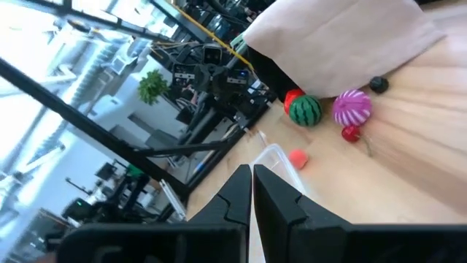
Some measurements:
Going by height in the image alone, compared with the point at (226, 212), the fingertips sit higher.
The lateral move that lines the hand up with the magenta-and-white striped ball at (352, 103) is 16.2 cm to the right.
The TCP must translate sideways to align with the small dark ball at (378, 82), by 21.0 cm to the right.
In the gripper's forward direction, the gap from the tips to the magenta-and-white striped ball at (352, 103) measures 24.1 cm.
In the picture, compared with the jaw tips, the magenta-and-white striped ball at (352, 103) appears higher.
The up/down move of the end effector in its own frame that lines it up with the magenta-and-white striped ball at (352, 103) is 2.4 cm down.
